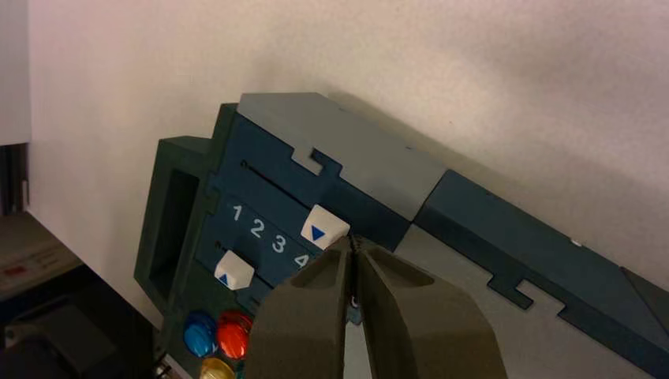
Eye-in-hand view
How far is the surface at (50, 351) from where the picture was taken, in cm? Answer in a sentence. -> The surface at (50, 351) sits 28.4 cm from the camera.
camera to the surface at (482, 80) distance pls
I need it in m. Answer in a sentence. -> The camera is separated from the surface at (482, 80) by 0.189 m.
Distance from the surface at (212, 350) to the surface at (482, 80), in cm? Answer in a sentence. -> distance from the surface at (482, 80) to the surface at (212, 350) is roughly 23.4 cm
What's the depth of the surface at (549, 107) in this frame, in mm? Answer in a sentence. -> In camera coordinates, the surface at (549, 107) has a depth of 178 mm.
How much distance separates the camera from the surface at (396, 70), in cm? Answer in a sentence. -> The z-distance from the camera to the surface at (396, 70) is 20.9 cm.
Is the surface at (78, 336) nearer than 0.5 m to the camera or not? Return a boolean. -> True
